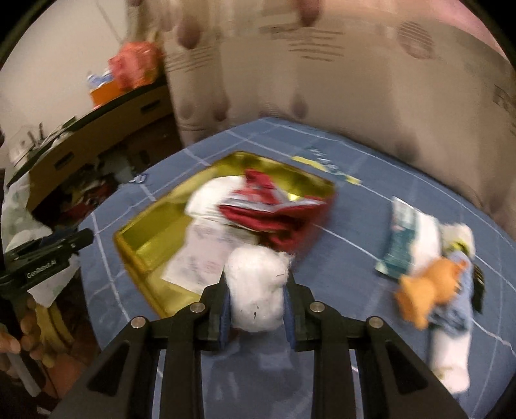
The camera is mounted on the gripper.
Input: Does the right side of the frame lie nearer to the teal packet at pixel x=400, y=242 than the left side does?
Output: yes
Input: From the camera's view, does putting your hand on the left side of the white cotton ball and pushing move the white cotton ball toward the teal packet at pixel x=400, y=242?
Output: yes
